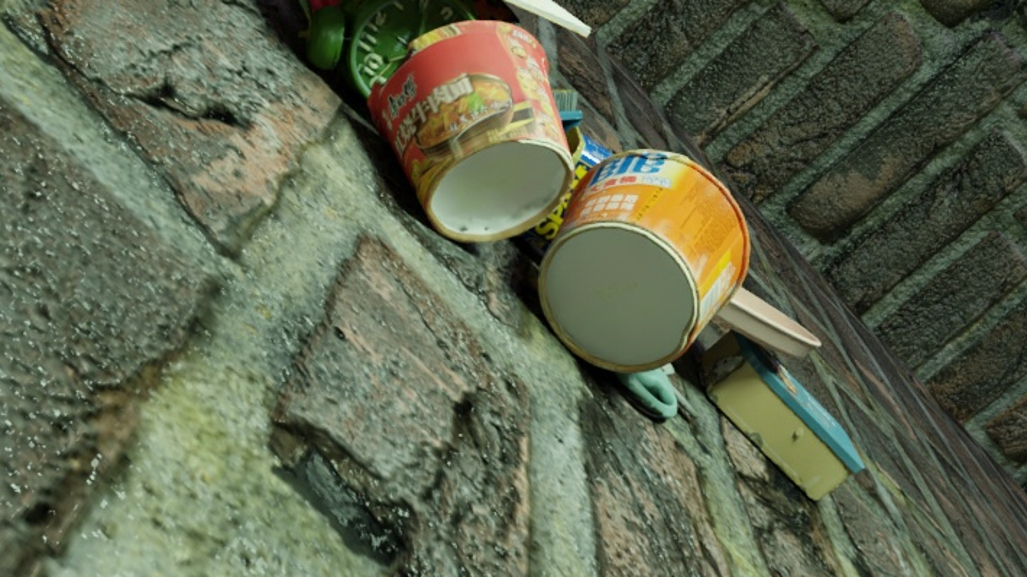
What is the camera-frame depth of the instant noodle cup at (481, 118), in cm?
95.0
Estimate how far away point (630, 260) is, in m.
0.935
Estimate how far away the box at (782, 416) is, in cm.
127.1
